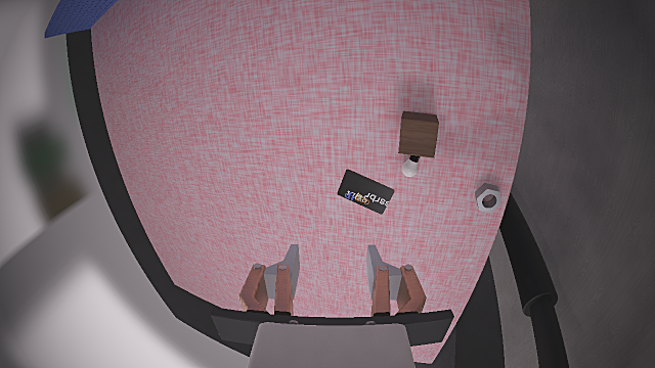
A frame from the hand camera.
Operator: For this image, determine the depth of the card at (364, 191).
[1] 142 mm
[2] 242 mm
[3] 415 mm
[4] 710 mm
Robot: 3
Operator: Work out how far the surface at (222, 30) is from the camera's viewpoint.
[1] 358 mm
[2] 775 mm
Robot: 1
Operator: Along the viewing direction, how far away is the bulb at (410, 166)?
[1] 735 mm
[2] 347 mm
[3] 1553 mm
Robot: 2
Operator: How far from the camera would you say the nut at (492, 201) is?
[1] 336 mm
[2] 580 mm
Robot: 1
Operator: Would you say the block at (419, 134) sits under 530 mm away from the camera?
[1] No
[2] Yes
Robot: 2
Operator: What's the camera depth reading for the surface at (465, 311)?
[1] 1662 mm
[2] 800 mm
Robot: 1
